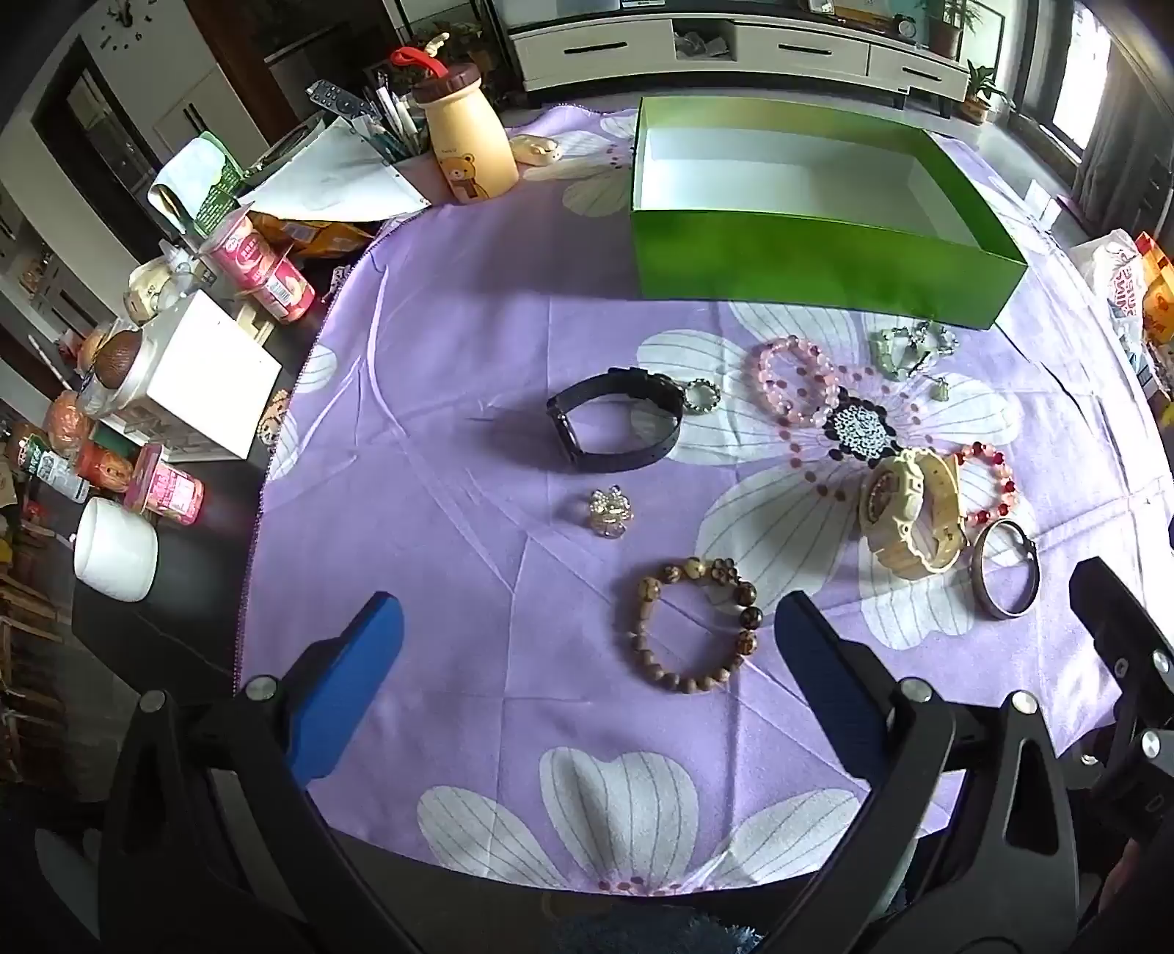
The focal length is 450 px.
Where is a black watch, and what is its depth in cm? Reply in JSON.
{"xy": [633, 382], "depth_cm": 24.8}
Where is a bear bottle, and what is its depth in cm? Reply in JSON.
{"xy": [470, 144], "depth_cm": 32.6}
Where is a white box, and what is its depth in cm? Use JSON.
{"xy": [202, 402], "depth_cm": 25.9}
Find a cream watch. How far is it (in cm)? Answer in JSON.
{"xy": [894, 494], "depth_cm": 17.2}
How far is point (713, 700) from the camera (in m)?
0.184
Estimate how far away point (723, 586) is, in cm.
20.6
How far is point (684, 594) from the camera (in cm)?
20.9
